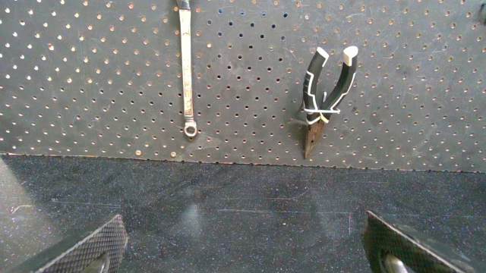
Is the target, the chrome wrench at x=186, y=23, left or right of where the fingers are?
left

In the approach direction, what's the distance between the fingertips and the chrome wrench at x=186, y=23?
about 24.9 centimetres

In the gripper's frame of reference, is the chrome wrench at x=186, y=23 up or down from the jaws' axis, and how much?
6.5 centimetres up

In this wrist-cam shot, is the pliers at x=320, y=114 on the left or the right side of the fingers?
right

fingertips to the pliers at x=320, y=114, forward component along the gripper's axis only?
about 23.1 centimetres

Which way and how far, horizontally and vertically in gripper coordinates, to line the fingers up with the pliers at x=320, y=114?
9.0 centimetres right, then 4.0 centimetres down

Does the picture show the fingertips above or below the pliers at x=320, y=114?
below

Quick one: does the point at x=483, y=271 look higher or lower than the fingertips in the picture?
lower

